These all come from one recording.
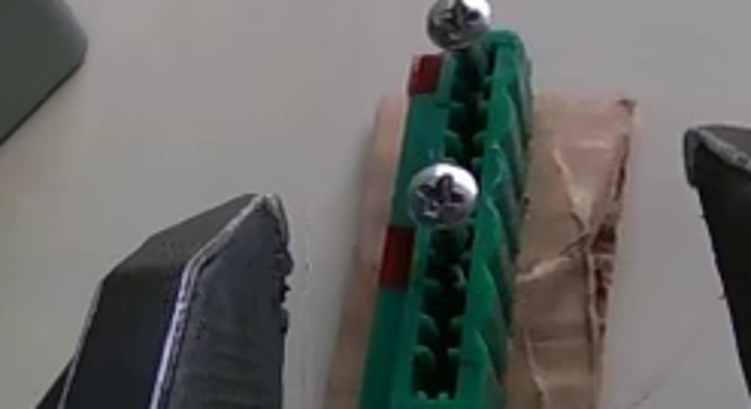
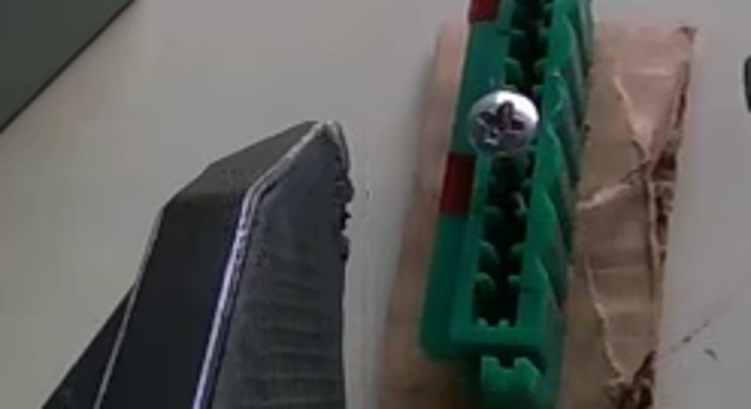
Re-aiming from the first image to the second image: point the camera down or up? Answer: down
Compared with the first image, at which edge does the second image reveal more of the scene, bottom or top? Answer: bottom
